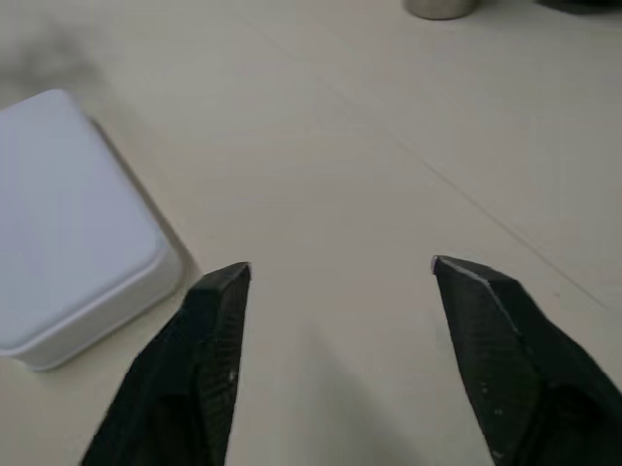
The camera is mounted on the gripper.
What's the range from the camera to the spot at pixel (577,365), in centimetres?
6.0 centimetres
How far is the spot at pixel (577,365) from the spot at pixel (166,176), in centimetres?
24.5 centimetres
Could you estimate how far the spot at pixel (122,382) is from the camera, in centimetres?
6.1 centimetres
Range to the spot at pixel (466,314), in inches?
3.2 inches
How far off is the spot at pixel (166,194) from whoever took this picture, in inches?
9.6 inches
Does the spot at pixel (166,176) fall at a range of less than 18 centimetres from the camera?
no
